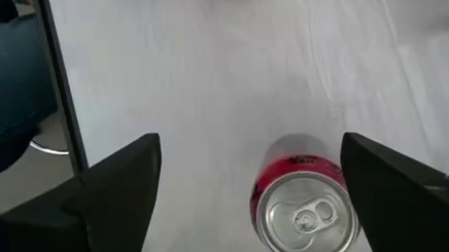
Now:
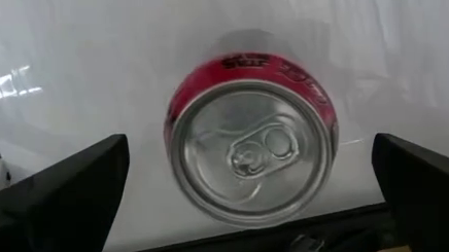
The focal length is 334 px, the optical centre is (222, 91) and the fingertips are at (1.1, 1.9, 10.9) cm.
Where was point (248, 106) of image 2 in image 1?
[306, 187]
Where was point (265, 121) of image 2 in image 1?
[316, 197]
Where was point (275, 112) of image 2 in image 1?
[322, 192]
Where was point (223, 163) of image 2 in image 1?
[290, 222]
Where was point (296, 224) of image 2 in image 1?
out of view
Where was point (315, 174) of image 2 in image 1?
[348, 234]
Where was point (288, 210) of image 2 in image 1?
out of view
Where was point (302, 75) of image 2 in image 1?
[338, 170]
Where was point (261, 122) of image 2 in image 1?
[313, 198]
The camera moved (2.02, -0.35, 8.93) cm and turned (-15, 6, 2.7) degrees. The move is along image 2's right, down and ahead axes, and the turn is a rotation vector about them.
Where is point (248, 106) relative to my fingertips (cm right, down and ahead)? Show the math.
In image 1: (306, 187)
Lens distortion: small, but there's too little parallax to triangulate reliably
Estimated depth ≈ 11.8 cm
Right of the camera = (x - centre x) × depth / focal length = (248 - 222) × 11.8 / 334 = 0.9 cm
Down from the camera = (y - centre y) × depth / focal length = (106 - 91) × 11.8 / 334 = 0.5 cm
From the fingertips = (right, down, depth) - fingertips = (0.9, 0.5, 11.8) - (1.1, 1.9, 10.9) = (-0.2, -1.4, 0.9) cm
Between the fingers? maybe
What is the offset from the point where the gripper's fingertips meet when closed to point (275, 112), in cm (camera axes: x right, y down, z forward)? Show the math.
In image 1: (322, 192)
Lens distortion: small
Corrected for the turn = (322, 192) rotated by (15, -6, -2.7) degrees = (284, 97)
Disparity in y = 97 - 112 = -15 px
Pixels from centre = 97 - 91 = 6 px
Depth = (focal length × move down - pixels from centre × move ahead) / disparity = (334 × (-0.35) - 6 × 8.93) / (-15) = (-116.9 - 53.58) / (-15) = -170.48 / (-15) = 11.4 cm
Right of the camera = (x - centre x) × depth / focal length = (275 - 222) × 11.4 / 334 = 1.8 cm
Down from the camera = (y - centre y) × depth / focal length = (112 - 91) × 11.4 / 334 = 0.7 cm
From the fingertips = (right, down, depth) - fingertips = (1.8, 0.7, 11.4) - (1.1, 1.9, 10.9) = (0.7, -1.2, 0.5) cm
Between the fingers? maybe
